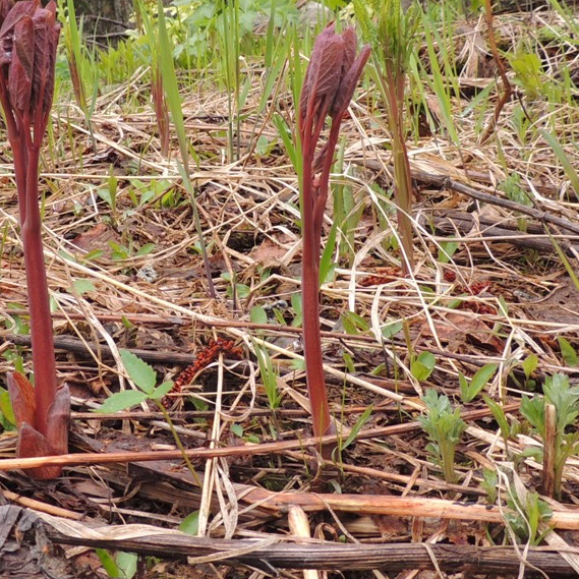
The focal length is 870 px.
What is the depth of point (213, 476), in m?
0.416
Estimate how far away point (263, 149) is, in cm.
84.3
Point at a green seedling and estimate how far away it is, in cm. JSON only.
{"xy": [391, 76], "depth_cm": 65.3}
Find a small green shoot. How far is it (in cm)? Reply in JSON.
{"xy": [557, 426], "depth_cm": 39.4}
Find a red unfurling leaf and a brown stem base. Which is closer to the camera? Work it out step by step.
Red unfurling leaf: at (20, 66), depth ≈ 38.2 cm
Brown stem base: at (45, 433), depth ≈ 42.1 cm
Comparison: 38.2 < 42.1
Closer to the camera: red unfurling leaf
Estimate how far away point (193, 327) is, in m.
0.556
